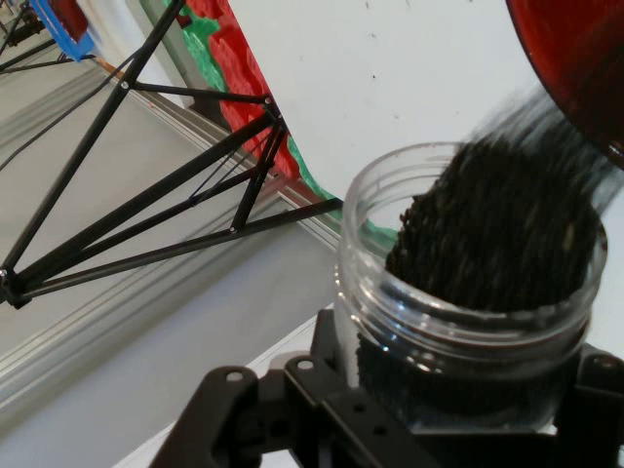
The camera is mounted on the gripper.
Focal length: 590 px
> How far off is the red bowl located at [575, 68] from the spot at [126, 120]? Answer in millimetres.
2149
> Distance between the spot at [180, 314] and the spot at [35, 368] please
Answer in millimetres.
263
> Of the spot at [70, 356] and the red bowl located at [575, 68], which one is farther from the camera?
spot at [70, 356]
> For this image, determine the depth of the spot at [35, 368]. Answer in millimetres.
1038
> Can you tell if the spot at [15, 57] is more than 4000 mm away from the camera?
No
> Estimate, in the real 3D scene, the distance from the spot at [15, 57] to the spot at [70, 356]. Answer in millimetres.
2736
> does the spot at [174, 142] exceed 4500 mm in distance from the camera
No
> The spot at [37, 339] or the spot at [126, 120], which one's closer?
spot at [37, 339]
